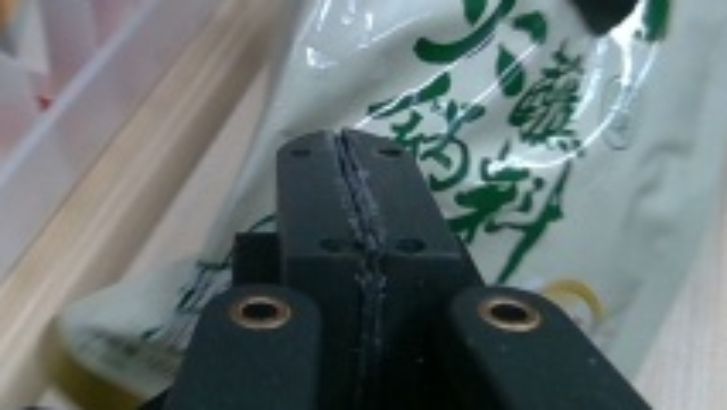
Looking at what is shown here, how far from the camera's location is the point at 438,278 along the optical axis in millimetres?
84

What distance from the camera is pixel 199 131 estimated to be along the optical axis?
0.823 ft

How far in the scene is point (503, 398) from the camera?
2.58 inches

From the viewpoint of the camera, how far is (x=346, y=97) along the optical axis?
16.3 cm

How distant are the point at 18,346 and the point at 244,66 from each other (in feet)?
0.415

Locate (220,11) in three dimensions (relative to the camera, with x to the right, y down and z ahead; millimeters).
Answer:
(-57, -77, 285)

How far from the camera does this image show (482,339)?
72mm

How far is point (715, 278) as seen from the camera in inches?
9.93

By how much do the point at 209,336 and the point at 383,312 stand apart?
2.1 cm

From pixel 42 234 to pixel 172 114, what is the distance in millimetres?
62

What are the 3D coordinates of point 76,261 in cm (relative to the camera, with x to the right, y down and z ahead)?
(-8.7, 1.7, 21.7)

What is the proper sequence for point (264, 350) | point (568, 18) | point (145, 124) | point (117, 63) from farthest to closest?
point (145, 124)
point (117, 63)
point (568, 18)
point (264, 350)

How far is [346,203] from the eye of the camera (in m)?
0.096

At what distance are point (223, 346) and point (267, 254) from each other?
0.027m

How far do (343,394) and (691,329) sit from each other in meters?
0.185

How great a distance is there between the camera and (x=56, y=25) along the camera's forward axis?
199 mm

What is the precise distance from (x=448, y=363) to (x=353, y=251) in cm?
1.6

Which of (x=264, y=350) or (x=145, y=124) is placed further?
(x=145, y=124)

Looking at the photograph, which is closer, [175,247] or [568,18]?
[568,18]

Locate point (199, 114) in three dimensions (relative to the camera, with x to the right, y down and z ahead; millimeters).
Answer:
(-58, -32, 255)

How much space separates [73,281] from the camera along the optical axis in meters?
0.213

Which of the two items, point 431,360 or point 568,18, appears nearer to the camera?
point 431,360

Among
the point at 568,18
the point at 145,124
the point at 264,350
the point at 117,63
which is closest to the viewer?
the point at 264,350
